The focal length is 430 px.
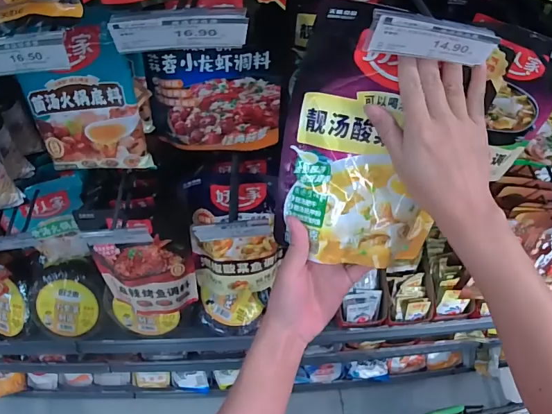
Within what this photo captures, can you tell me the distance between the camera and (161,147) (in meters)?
0.657

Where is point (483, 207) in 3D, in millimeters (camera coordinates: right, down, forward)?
(180, -3, 343)

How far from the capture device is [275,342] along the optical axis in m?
0.435

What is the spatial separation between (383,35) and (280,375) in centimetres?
35.1

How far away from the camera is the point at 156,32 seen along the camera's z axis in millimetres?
293

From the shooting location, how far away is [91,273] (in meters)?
0.896

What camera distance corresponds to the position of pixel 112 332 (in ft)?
3.076

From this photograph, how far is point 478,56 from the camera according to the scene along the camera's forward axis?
32.0 cm

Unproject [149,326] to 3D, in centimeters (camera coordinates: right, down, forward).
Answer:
(-29.6, 25.7, 91.8)

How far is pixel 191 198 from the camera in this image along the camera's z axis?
0.645 metres

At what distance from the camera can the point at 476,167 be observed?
1.146 ft

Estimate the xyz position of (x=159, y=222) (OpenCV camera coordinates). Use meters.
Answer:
(-0.180, 0.019, 0.644)

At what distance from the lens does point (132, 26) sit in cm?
28.1

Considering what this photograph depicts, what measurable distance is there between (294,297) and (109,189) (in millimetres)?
366

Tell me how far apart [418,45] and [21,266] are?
989 mm
